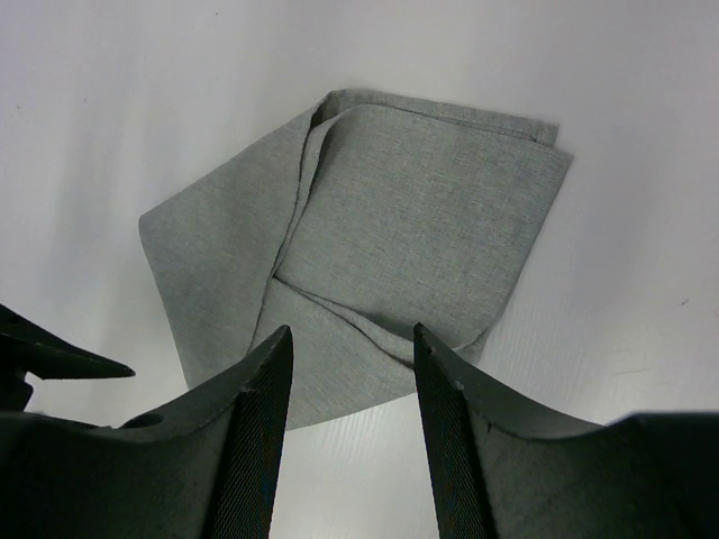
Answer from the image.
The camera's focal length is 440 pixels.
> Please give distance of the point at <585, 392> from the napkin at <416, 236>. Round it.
16 cm
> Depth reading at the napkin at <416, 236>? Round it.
33 cm
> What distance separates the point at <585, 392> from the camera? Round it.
28 cm
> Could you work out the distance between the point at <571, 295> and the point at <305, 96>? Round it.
26 cm
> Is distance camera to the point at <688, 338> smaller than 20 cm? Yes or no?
no
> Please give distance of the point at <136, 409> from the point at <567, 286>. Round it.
43 cm
